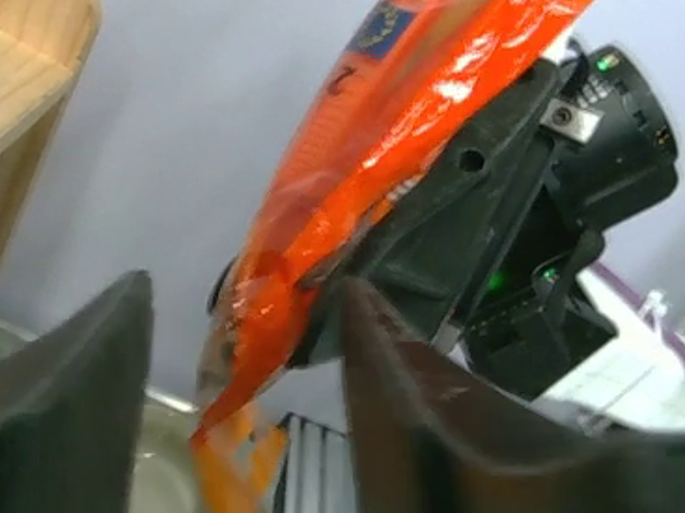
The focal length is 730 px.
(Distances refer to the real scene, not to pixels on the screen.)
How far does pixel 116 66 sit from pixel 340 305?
0.55 meters

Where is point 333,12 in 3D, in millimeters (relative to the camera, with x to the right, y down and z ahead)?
(-8, -212, 622)

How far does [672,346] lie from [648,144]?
0.530 feet

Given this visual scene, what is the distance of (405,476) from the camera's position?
0.264 ft

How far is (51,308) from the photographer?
79.7cm

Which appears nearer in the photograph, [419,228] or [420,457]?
[420,457]

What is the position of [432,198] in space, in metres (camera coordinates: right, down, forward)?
(0.024, -0.016, 0.198)

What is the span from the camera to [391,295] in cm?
21.3

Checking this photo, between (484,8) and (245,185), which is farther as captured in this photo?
(245,185)

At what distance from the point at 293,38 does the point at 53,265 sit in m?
0.36

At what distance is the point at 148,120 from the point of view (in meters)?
0.67

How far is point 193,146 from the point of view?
69.0cm

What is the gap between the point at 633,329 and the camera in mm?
392

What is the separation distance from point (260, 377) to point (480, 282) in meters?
0.11

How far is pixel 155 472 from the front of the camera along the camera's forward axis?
2.371 feet

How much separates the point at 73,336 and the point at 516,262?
25.7 cm

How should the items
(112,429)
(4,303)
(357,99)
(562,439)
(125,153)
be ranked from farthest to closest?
1. (4,303)
2. (125,153)
3. (357,99)
4. (112,429)
5. (562,439)

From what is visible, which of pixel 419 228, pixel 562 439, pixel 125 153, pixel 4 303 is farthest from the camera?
pixel 4 303

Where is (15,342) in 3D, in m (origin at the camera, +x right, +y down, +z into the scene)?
(-0.347, 0.091, 0.755)

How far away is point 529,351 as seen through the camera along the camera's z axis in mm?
339

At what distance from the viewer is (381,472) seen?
0.317ft

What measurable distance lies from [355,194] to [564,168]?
0.19 m

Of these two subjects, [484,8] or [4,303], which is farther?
[4,303]
